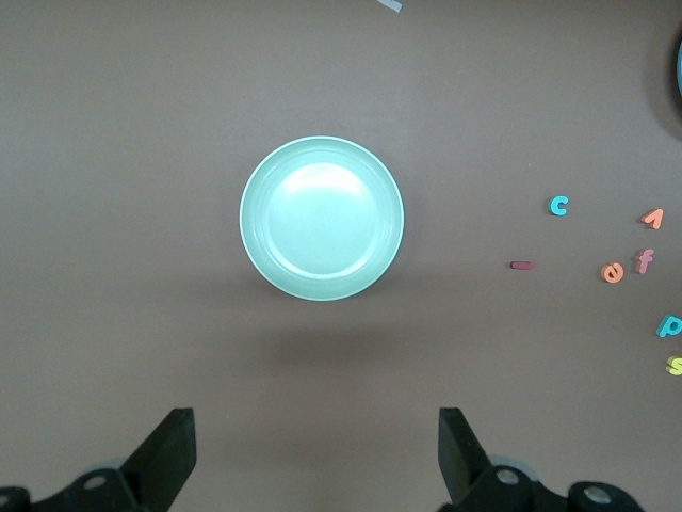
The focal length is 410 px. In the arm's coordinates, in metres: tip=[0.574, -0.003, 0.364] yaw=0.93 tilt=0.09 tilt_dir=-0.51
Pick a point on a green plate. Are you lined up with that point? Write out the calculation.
Green plate: pixel (322, 218)
Spot straight below the gripper: (332, 259)
Offset right in the image ≈ -0.012 m
Offset up in the image ≈ 0.052 m
Image right, in the arm's axes = (cos(yaw), sin(yaw)) = (cos(0.93), sin(0.93)) = (0.598, 0.802)
Image up, in the arm's axes = (-sin(yaw), cos(yaw)) = (-0.802, 0.598)
Move = offset right × image right + offset up × image up = -0.012 × (0.598, 0.802) + 0.052 × (-0.802, 0.598) = (-0.049, 0.021) m
Target = tip + move = (0.574, -0.003) + (-0.049, 0.021) = (0.525, 0.018) m
Distance to move = √((-0.049)² + 0.021²) = 0.053 m
Lined up (within 0.02 m)? 0.053 ≥ 0.02, so no
